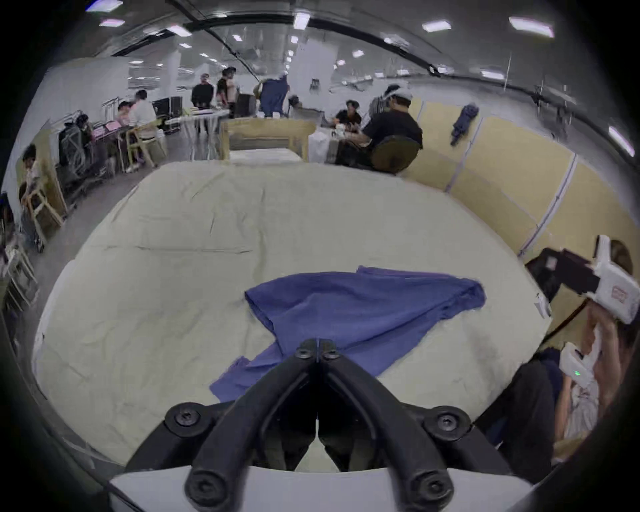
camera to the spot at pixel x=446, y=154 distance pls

60.1 in.

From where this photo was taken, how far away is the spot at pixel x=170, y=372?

7.3 in.

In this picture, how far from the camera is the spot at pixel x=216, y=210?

18.1 in.

